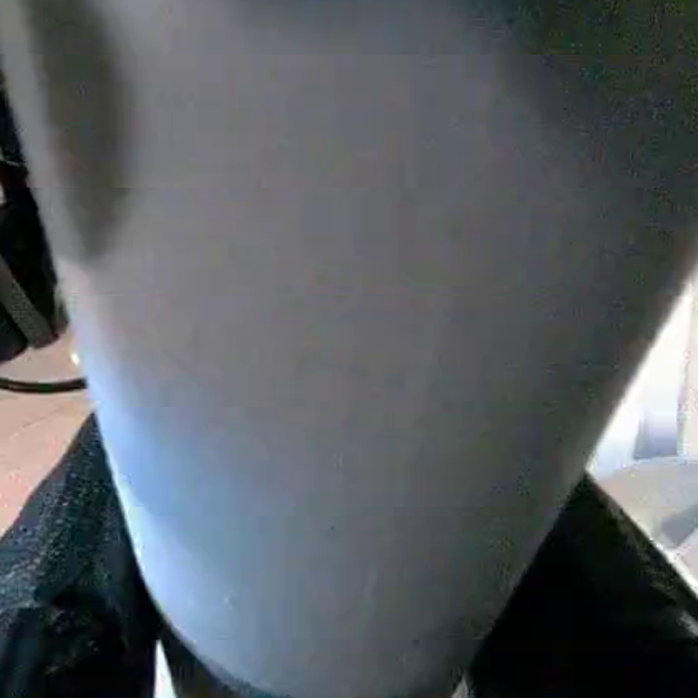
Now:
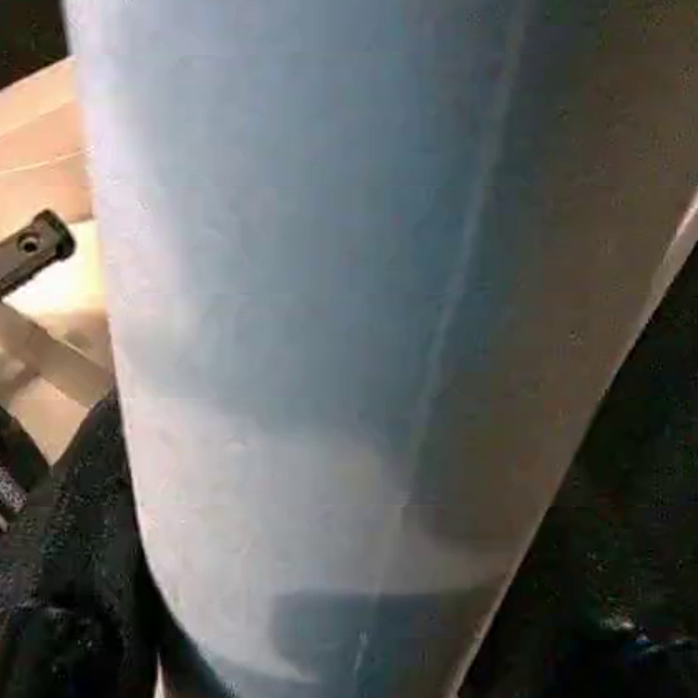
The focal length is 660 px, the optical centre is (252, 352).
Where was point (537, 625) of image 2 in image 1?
on the gripper
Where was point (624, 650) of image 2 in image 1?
on the gripper
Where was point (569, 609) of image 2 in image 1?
on the gripper
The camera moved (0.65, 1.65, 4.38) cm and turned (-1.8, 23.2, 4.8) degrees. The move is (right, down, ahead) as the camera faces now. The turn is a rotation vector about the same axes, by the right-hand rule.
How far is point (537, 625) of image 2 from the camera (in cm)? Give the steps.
Same point in image 1: it moves with the camera, so can't triangulate
Depth by eye ≈ 6.9 cm
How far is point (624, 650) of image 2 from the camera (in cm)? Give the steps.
Same point in image 1: it moves with the camera, so can't triangulate
Depth by eye ≈ 6.1 cm
